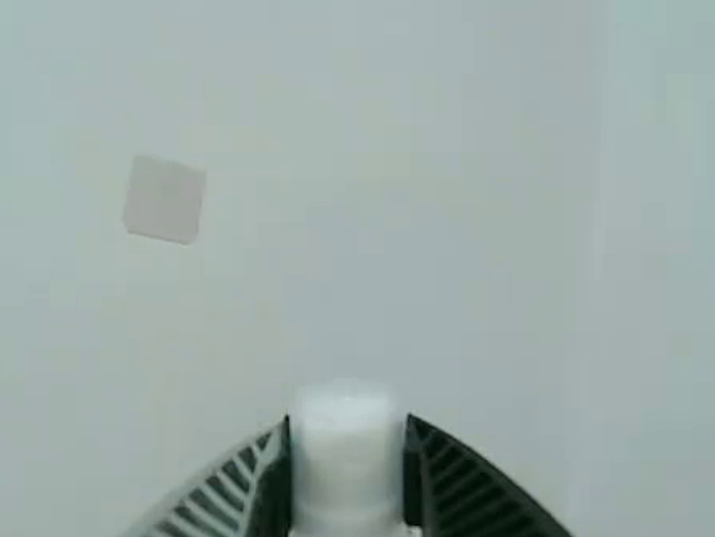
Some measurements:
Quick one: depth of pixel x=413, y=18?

0.677 m

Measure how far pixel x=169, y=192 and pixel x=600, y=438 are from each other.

0.560 m

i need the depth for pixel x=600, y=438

0.820 m

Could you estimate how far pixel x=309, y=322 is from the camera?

0.623 m

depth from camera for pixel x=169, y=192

0.549 m

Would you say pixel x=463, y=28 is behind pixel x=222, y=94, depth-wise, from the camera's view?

yes

